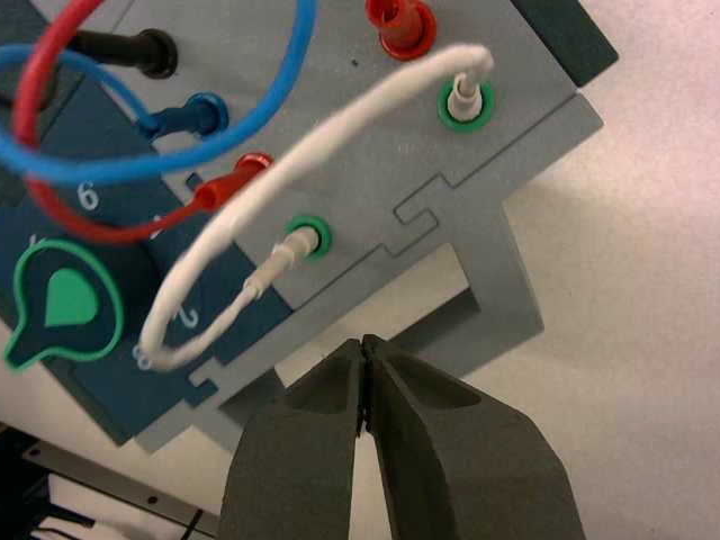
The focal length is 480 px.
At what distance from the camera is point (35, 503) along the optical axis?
35.6 cm

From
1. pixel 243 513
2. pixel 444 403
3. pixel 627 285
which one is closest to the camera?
pixel 243 513

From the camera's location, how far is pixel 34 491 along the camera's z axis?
0.354 meters

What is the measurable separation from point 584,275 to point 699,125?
0.069 meters

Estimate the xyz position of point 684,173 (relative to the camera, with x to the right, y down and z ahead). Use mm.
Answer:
(125, -37, 190)

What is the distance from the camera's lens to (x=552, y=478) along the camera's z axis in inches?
2.85

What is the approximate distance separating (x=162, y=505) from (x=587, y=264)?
1.022ft

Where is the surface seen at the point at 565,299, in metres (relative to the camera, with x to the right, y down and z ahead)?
(0.091, 0.013, 0.217)

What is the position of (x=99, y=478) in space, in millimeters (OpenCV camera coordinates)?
(-190, 152, 337)

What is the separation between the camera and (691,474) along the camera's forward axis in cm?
22.8

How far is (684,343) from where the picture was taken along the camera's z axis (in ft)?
0.691

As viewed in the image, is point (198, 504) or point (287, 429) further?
point (198, 504)

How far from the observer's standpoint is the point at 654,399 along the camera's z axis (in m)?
0.221

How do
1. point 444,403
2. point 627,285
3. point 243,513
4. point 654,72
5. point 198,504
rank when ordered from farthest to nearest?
point 198,504
point 627,285
point 654,72
point 444,403
point 243,513

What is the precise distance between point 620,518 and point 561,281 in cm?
13.0

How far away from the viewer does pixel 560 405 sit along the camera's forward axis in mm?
233

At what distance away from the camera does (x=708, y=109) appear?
0.181 meters

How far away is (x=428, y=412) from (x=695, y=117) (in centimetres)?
16.9

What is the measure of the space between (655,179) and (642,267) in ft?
0.119

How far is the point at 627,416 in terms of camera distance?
0.227 metres

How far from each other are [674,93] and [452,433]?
17.1 centimetres

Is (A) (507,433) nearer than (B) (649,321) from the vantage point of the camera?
Yes

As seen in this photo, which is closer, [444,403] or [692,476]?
[444,403]
